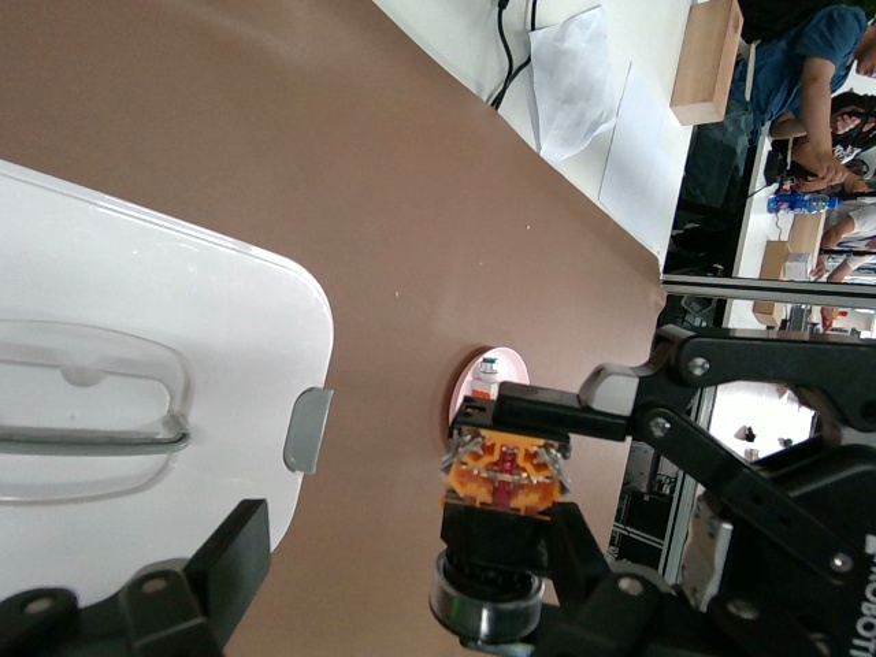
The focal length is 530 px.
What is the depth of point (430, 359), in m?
0.709
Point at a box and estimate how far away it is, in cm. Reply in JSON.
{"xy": [713, 30], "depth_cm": 119.4}
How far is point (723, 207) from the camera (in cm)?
202.6
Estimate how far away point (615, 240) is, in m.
1.074
